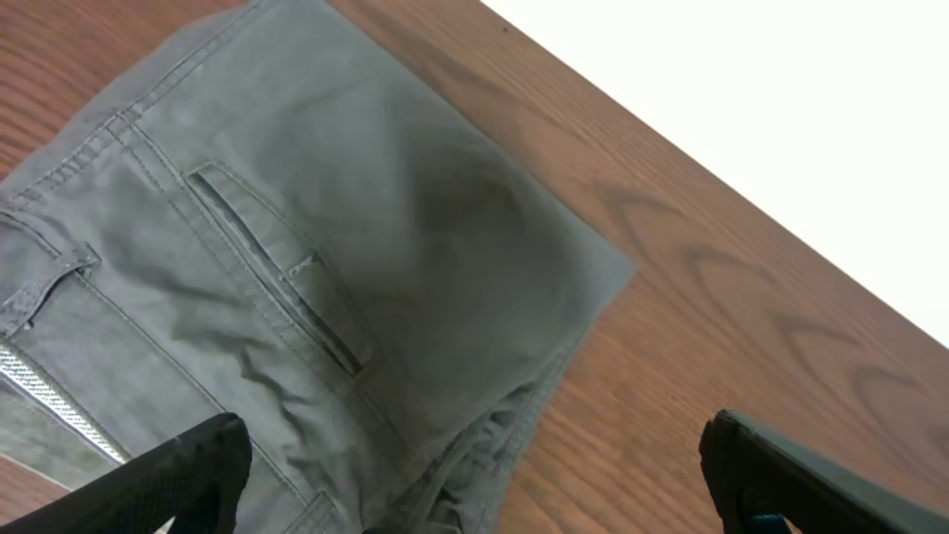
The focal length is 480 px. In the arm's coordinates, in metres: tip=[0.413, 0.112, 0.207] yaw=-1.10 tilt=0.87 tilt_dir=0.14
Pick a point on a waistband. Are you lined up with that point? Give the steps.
Waistband: pixel (83, 131)
Spot straight below the gripper: (359, 440)
Offset right in the image: about -0.143 m
Offset up in the image: about 0.134 m
Image right, in the arm's axes = (cos(yaw), sin(yaw)) = (cos(-1.10), sin(-1.10)) = (0.454, -0.891)
Image up, in the arm's axes = (-sin(yaw), cos(yaw)) = (0.891, 0.454)
Move = offset right * image right + offset up * image up = -0.143 * (0.454, -0.891) + 0.134 * (0.891, 0.454) = (0.054, 0.188) m
Goal = tip + move = (0.413, 0.112) + (0.054, 0.188) = (0.467, 0.300) m
Length of the move = sqrt(0.054^2 + 0.188^2) = 0.196 m
Lined up (within 0.02 m)? 0.196 >= 0.02, so no
